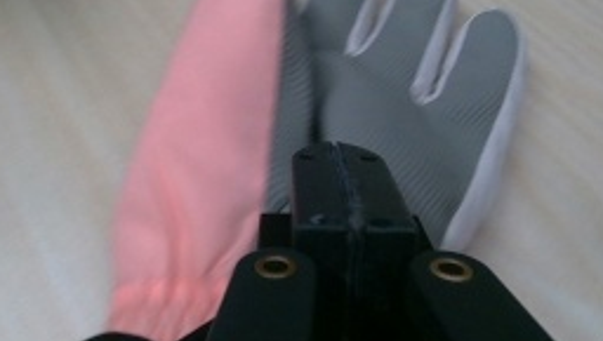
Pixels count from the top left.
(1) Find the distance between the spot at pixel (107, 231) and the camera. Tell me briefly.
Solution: Close to 16.9 centimeters.
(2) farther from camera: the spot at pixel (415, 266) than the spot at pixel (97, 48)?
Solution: no
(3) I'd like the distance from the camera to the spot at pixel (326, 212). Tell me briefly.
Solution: 8.2 centimeters from the camera.
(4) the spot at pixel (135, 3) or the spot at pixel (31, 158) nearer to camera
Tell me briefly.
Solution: The spot at pixel (31, 158) is nearer.
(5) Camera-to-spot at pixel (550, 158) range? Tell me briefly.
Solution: Its depth is about 17.6 centimeters.
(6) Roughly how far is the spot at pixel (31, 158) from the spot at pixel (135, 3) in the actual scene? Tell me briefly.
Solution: Roughly 8.1 centimeters.
